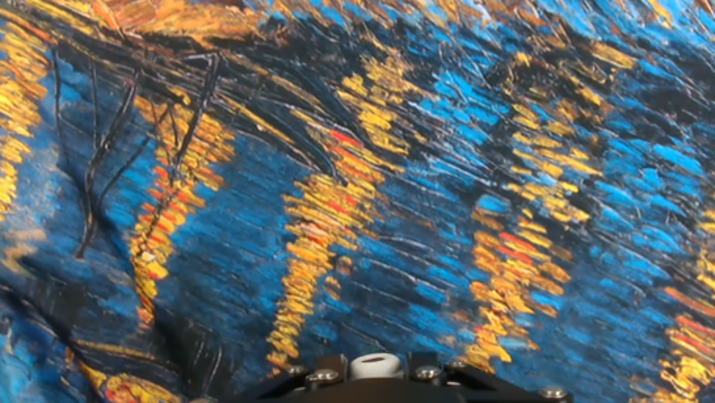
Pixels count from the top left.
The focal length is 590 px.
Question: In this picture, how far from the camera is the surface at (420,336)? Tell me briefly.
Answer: It's roughly 442 mm from the lens.

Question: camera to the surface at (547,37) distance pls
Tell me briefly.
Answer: I'd say 449 mm.

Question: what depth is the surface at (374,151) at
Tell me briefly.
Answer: Estimated at 454 mm.

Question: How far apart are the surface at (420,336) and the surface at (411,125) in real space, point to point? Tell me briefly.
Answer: Close to 161 mm.

